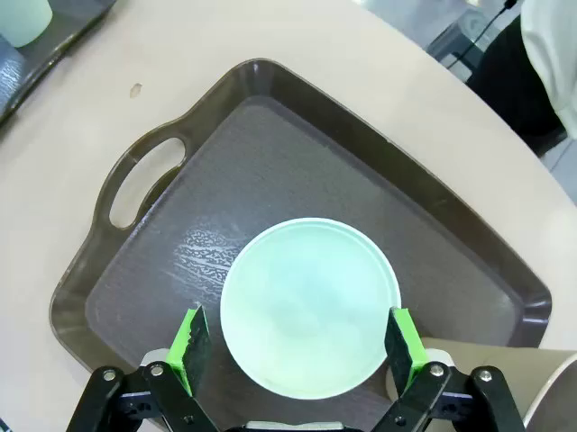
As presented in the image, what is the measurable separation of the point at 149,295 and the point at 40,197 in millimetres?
141

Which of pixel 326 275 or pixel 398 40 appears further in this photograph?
pixel 398 40

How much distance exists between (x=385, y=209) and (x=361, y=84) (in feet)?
0.40

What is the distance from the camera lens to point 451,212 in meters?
0.26

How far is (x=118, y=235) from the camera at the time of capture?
230 mm

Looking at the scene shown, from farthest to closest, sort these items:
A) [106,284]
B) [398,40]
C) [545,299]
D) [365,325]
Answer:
[398,40] → [545,299] → [106,284] → [365,325]

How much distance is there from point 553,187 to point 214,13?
1.418 ft

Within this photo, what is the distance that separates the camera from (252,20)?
0.938 feet

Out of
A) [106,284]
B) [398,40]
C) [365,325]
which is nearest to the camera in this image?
[365,325]

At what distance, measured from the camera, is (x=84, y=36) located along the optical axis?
0.26 metres

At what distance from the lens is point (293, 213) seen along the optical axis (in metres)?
0.26

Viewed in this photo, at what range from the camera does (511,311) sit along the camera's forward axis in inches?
10.66

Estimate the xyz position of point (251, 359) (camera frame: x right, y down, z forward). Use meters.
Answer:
(-0.025, 0.081, 0.183)

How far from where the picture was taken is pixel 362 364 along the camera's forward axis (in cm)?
19.1

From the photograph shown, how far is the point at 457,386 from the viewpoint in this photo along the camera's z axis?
0.09m

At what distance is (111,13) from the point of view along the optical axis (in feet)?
0.88

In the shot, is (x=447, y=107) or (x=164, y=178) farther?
(x=447, y=107)

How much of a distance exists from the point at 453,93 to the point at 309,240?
0.796 feet

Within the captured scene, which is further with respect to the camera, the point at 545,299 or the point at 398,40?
the point at 398,40

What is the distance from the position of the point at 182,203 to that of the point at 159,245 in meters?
0.04

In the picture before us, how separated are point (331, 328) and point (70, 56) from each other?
360 mm

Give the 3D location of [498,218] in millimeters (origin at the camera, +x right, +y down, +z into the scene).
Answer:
(206, -5, 284)

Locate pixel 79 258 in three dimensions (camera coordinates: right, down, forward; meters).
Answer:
(-0.159, 0.026, 0.208)
